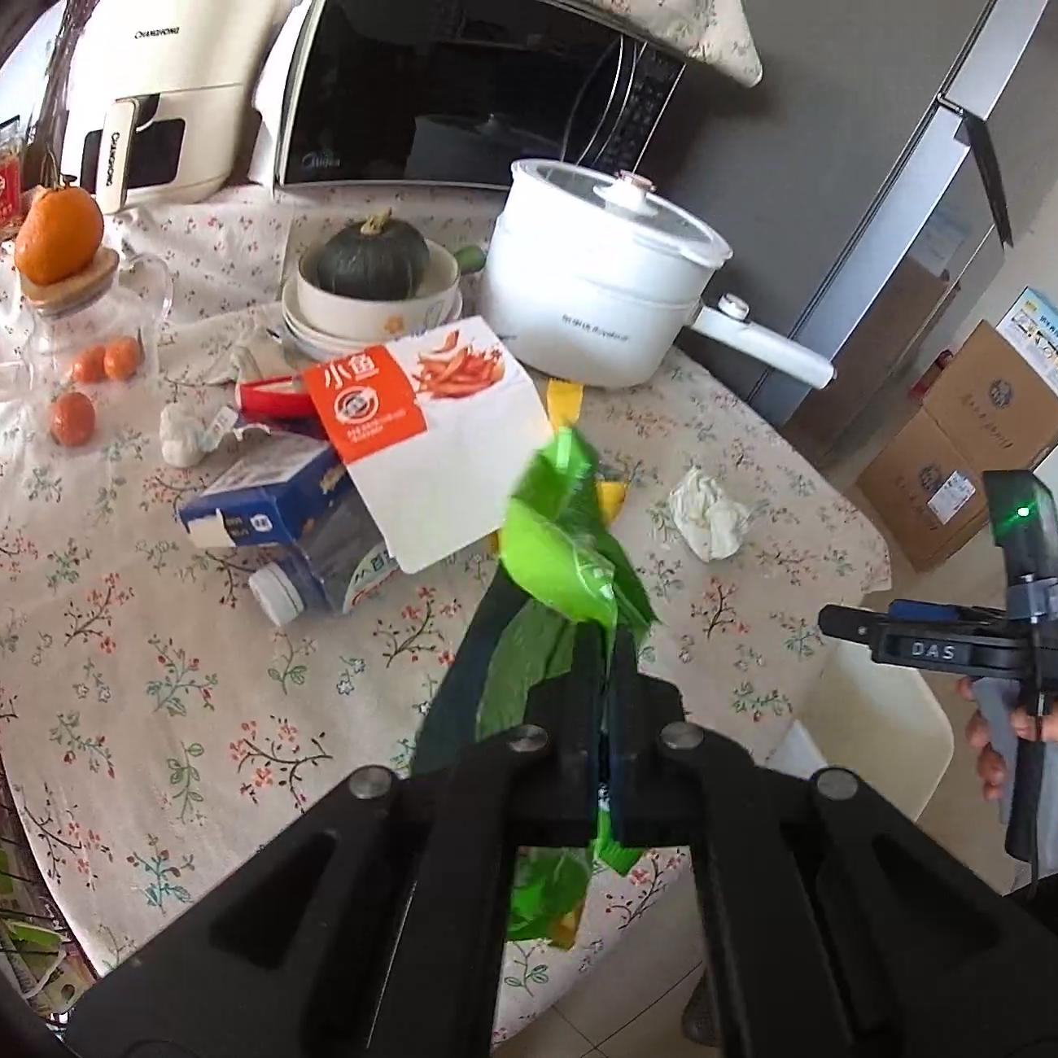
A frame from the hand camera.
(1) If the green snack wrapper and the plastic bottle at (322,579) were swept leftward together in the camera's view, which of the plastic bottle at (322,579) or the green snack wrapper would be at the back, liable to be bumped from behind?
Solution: the green snack wrapper
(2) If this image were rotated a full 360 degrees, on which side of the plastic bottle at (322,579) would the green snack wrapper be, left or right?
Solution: right
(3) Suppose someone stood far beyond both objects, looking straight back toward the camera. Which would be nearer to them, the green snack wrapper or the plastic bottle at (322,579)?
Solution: the plastic bottle
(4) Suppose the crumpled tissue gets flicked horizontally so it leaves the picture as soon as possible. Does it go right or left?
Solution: right
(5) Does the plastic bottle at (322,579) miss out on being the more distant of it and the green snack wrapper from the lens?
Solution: no
